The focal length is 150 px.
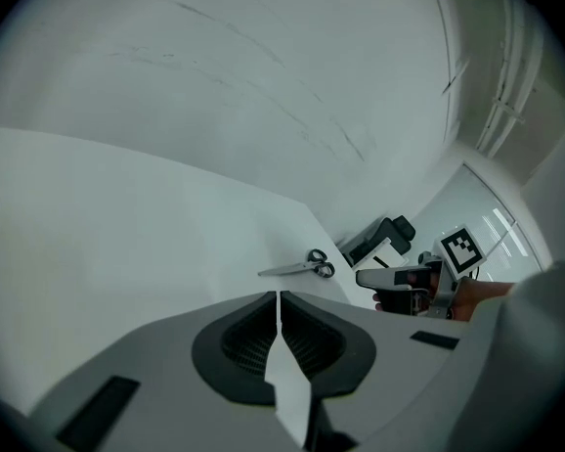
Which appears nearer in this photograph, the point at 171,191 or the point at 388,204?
the point at 171,191

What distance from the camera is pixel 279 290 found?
0.19 m

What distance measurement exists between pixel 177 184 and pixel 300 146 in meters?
0.49

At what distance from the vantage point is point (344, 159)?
2.308 feet

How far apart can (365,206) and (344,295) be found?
1214mm

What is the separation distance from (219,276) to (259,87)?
489 millimetres

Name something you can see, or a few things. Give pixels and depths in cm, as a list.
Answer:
- scissors (301, 267): 23.9 cm

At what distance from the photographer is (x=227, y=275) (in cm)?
15.7

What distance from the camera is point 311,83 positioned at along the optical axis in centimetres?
36.5

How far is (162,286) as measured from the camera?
10.5cm

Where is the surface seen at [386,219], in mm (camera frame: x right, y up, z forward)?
(1348, 71, 1704)

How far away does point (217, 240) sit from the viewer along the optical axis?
0.18 metres

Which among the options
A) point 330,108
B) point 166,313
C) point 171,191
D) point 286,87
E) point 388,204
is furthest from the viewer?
point 388,204

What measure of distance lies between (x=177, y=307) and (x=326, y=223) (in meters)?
1.15

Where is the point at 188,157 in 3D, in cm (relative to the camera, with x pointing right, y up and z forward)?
(-29.5, 21.5, 38.7)

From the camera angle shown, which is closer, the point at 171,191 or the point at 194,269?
the point at 194,269

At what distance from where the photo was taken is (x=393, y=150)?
0.81m

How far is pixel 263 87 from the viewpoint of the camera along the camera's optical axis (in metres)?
0.33
